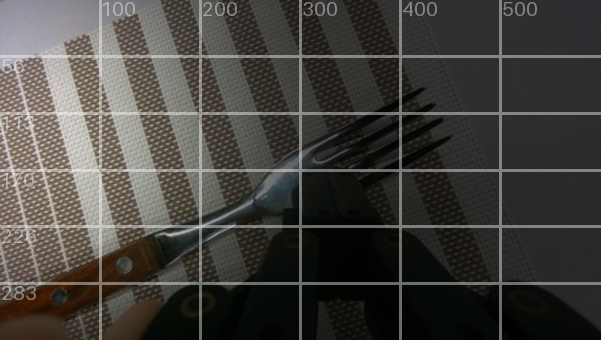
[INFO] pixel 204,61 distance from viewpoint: 0.129m
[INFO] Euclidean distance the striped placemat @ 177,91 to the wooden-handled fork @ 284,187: 0.063m
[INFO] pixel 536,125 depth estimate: 0.119m
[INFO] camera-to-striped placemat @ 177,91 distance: 0.127m
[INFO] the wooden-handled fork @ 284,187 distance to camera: 0.108m
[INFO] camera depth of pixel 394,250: 0.066m
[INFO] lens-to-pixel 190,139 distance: 0.125m
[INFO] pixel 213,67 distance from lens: 0.129m
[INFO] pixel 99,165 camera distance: 0.126m
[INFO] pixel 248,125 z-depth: 0.124m
